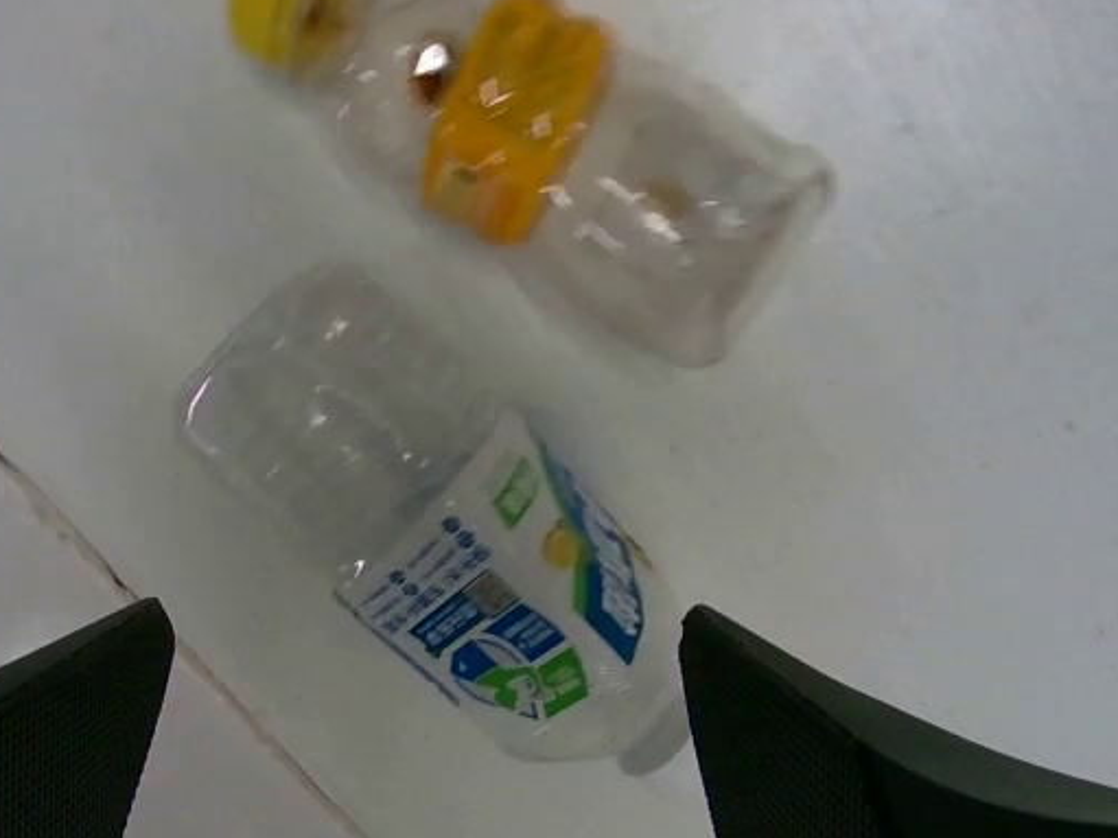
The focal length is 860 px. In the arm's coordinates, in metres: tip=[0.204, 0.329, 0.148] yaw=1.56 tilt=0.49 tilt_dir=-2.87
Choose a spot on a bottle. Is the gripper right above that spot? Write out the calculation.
Bottle: pixel (462, 541)
Spot straight below the gripper: (485, 451)
Offset right in the picture ≈ -0.004 m
Offset up in the picture ≈ -0.021 m
Picture right, in the arm's axes = (cos(yaw), sin(yaw)) = (cos(1.56), sin(1.56)) = (0.011, 1.000)
Picture up, in the arm's axes = (-sin(yaw), cos(yaw)) = (-1.000, 0.011)
Move = offset right × picture right + offset up × picture up = -0.004 × (0.011, 1.000) + (-0.021) × (-1.000, 0.011) = (0.021, -0.004) m
Goal = tip + move = (0.204, 0.329) + (0.021, -0.004) = (0.225, 0.325) m
Distance to move = √(0.021² + (-0.004)²) = 0.021 m
Lined up (within 0.02 m)? 0.021 ≥ 0.02, so no
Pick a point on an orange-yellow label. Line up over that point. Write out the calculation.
Orange-yellow label: pixel (526, 92)
Spot straight below the gripper: (485, 451)
Offset right in the picture ≈ 0.008 m
Offset up in the picture ≈ 0.086 m
Picture right, in the arm's axes = (cos(yaw), sin(yaw)) = (cos(1.56), sin(1.56)) = (0.011, 1.000)
Picture up, in the arm's axes = (-sin(yaw), cos(yaw)) = (-1.000, 0.011)
Move = offset right × picture right + offset up × picture up = 0.008 × (0.011, 1.000) + 0.086 × (-1.000, 0.011) = (-0.086, 0.009) m
Goal = tip + move = (0.204, 0.329) + (-0.086, 0.009) = (0.118, 0.338) m
Distance to move = √((-0.086)² + 0.009²) = 0.086 m
Lined up to begin with (within 0.02 m)? 0.086 ≥ 0.02, so no
